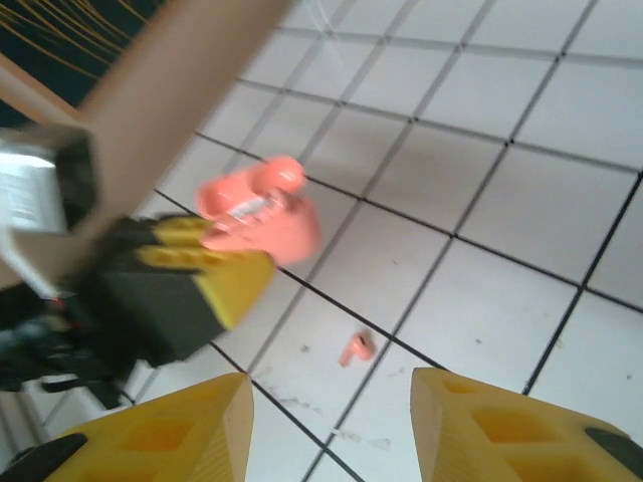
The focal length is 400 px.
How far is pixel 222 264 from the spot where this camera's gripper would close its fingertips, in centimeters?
11.1

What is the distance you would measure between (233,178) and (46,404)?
1.453ft

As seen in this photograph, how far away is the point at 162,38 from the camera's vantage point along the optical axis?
558 mm

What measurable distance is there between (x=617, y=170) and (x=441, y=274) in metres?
0.153

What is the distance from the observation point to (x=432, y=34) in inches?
17.62

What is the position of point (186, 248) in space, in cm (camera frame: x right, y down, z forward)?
(-6.8, 0.2, 20.1)

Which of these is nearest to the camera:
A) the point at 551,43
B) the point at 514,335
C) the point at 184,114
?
the point at 514,335

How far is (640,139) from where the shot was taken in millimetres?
301

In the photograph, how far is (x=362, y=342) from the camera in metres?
0.320

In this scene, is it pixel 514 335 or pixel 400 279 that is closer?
pixel 514 335

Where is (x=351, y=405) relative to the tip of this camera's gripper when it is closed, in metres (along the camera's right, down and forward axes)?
(0.022, 0.092, 0.219)

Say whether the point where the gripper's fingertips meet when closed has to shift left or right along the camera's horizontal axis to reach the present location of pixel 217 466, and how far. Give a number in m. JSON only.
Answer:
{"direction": "left", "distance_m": 0.020}

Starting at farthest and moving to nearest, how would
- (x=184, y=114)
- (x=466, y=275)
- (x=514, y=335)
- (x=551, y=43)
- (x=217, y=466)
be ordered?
1. (x=184, y=114)
2. (x=551, y=43)
3. (x=466, y=275)
4. (x=514, y=335)
5. (x=217, y=466)

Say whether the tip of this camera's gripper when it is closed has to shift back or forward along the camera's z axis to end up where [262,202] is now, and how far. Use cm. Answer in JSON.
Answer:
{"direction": "forward", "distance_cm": 11.0}

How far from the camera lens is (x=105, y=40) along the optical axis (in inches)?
20.21

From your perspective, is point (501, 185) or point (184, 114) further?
point (184, 114)

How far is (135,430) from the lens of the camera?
0.224 ft

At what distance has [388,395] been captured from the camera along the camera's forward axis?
0.303 meters

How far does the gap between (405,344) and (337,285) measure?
0.274 ft

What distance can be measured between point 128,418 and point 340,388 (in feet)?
0.891

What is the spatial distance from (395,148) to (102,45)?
41.0 cm

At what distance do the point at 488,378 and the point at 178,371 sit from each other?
29.3 centimetres

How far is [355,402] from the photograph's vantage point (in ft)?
1.024

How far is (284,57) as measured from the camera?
556 mm

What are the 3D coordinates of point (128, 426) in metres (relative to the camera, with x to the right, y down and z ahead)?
(-0.033, 0.031, 0.067)

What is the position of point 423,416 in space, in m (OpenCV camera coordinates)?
(0.021, 0.035, 0.082)

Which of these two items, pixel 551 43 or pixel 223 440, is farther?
pixel 551 43
